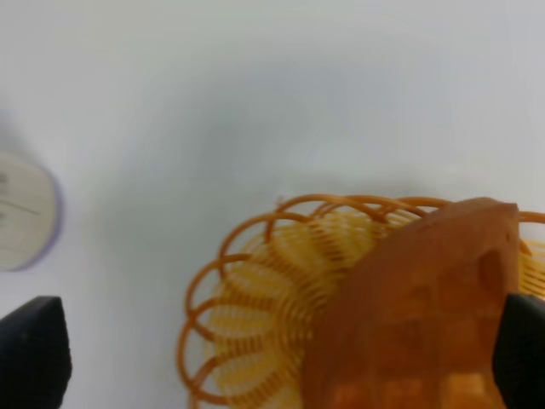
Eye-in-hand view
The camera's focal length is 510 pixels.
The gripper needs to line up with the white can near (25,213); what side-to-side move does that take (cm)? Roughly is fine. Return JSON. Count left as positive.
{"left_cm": 14}
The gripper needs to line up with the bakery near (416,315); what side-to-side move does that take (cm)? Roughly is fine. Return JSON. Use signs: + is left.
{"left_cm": -5}
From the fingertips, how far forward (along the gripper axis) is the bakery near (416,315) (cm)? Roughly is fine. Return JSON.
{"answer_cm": 5}
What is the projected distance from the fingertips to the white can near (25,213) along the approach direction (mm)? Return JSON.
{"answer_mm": 164}
